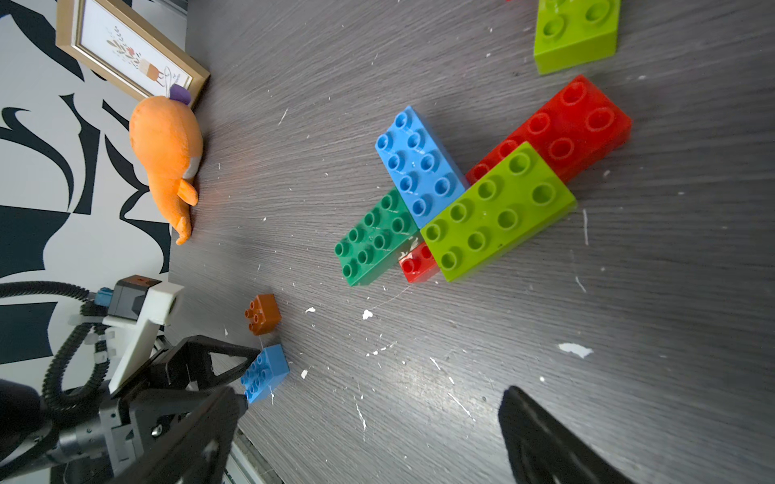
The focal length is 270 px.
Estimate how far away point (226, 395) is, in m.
0.08
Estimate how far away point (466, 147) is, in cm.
17.7
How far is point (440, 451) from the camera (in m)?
0.18
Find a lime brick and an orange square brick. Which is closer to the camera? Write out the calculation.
Lime brick: at (520, 199), depth ≈ 12.1 cm
Orange square brick: at (262, 313), depth ≈ 30.3 cm
Compare the depths: 12.1 < 30.3
Closer to the camera: lime brick
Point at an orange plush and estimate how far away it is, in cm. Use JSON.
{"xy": [165, 135], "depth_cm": 43.4}
